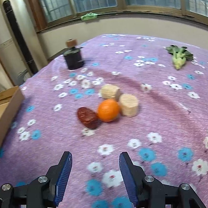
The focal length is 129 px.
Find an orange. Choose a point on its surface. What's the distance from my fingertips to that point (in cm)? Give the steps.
Where the fingertips would meet: at (95, 157), depth: about 12.9 cm
Orange: at (108, 110), depth: about 18.9 cm
Ahead = object depth - fingertip depth = 18.9 - 12.9 = 6.0 cm
Right of the fingertips: about 1.9 cm
Down from the fingertips: about -5.3 cm
Straight-line distance = sqrt(ahead^2 + right^2 + down^2) = sqrt(6.0^2 + 1.9^2 + (-5.3)^2) = 8.2 cm
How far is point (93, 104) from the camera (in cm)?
24.4
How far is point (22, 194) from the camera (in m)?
0.064
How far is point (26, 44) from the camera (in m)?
1.385
